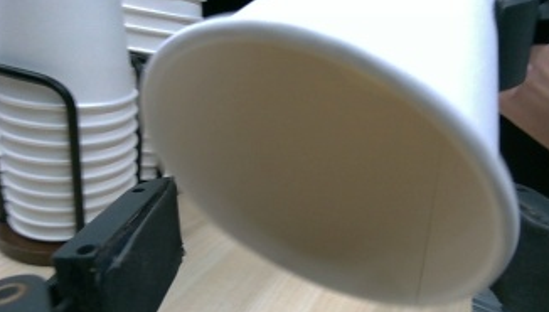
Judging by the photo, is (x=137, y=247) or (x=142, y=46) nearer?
(x=137, y=247)

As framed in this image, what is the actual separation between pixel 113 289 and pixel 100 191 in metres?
0.19

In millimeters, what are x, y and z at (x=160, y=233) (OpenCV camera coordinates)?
(-34, 23, 110)

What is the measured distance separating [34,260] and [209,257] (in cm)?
11.6

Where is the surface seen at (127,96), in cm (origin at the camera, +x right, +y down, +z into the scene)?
(-10.0, -4.0, 25.7)

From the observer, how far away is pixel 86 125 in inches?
9.20

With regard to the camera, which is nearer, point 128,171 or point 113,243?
point 113,243

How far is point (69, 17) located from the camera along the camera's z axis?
21.6 cm

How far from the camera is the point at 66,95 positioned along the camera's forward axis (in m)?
0.21

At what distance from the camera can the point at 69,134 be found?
0.22 meters

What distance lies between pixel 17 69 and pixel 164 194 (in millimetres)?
160

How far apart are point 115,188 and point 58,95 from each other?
7.6 cm

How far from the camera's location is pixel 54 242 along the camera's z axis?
258 mm

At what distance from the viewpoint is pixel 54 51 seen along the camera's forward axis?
218mm

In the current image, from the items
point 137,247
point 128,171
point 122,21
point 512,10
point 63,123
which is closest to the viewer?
point 512,10

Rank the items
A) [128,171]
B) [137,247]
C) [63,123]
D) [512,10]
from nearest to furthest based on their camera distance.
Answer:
[512,10] → [137,247] → [63,123] → [128,171]

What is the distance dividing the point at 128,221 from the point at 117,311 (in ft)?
0.07

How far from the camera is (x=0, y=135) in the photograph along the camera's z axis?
0.780 ft

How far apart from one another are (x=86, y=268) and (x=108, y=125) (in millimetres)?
182

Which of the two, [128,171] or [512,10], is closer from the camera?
[512,10]

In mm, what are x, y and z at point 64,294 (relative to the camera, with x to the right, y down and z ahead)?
(-48, 32, 85)

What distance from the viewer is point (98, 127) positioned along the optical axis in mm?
241

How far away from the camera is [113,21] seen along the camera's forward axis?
9.31 inches
